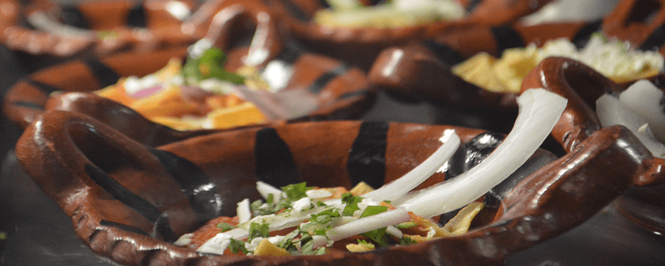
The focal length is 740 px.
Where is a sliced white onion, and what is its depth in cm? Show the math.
Pixel: (498, 160)
Endpoints: (423, 216), (565, 99)
Size in the image = sqrt((565 - 423)**2 + (216 - 99)**2) = 184 px
Actual size ~ 5.3 cm
Depth = focal length * actual size / size in the image = 740 * 5.3 / 184 = 21.3 cm
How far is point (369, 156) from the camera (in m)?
0.25
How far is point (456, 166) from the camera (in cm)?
22.8
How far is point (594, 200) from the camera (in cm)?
17.8
